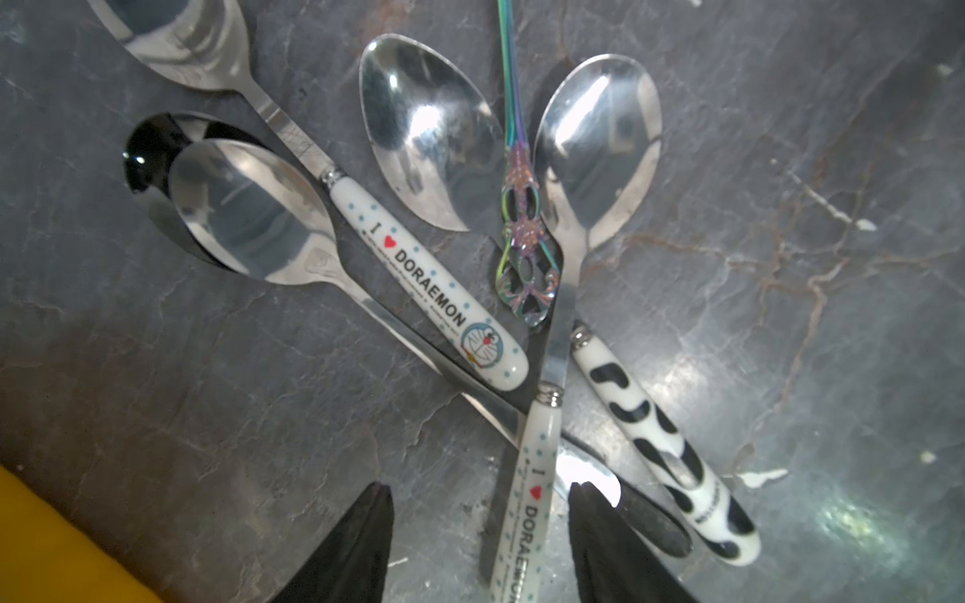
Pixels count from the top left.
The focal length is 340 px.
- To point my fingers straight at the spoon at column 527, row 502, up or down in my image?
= down
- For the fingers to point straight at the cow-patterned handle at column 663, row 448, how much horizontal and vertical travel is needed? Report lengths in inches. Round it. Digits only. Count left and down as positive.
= [-2, 0]
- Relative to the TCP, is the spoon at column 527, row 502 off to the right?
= yes
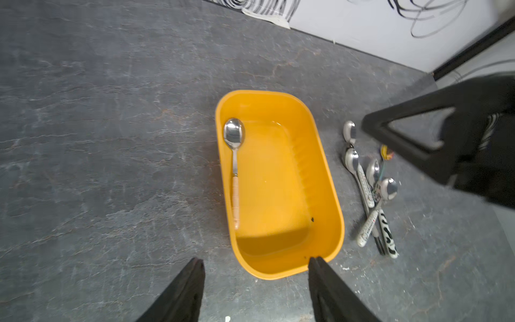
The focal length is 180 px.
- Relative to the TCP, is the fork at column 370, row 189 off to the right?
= yes
